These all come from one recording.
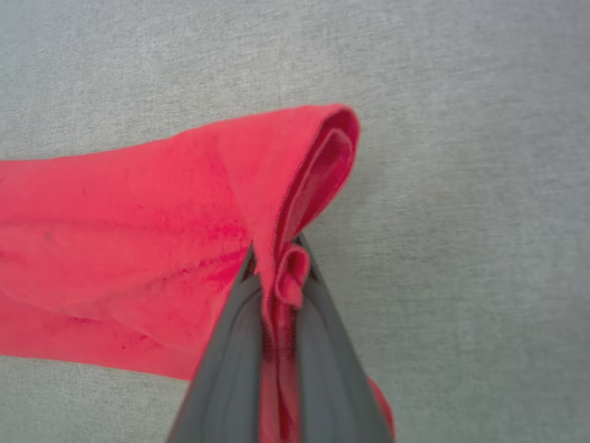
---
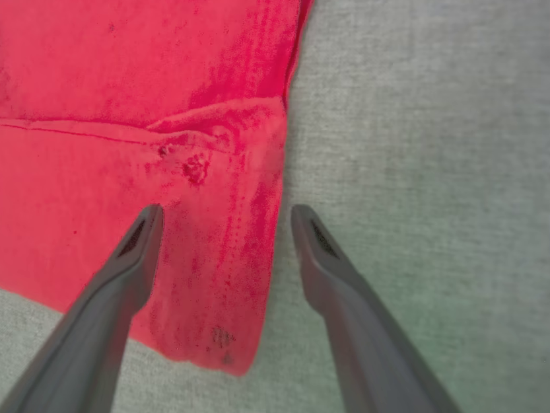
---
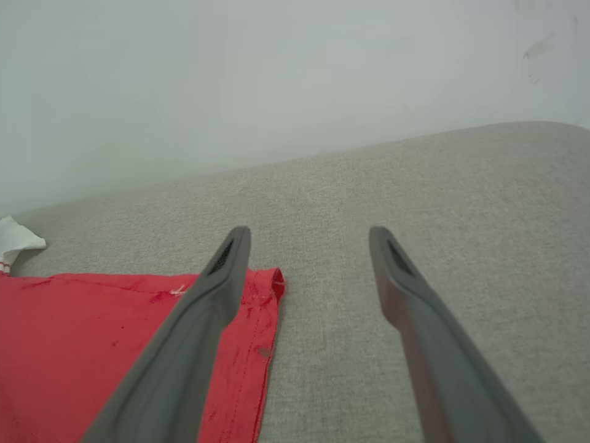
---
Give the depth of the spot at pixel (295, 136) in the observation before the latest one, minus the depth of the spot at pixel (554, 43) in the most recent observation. -12.2 inches.
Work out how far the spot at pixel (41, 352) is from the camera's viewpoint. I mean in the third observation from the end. 7.8 inches.
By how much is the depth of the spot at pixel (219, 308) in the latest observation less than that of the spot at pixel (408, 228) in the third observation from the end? 3.0 inches.
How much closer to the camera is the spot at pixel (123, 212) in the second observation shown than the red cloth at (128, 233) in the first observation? 2.3 inches.
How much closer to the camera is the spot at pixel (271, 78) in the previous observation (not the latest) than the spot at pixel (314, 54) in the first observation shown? 2.5 inches.
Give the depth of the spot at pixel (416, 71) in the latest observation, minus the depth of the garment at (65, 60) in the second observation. 13.0 inches.
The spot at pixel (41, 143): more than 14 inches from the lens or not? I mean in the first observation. No.
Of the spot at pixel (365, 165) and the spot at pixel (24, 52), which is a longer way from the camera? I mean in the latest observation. The spot at pixel (24, 52).
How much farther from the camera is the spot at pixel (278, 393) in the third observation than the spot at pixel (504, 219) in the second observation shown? 2.4 inches.
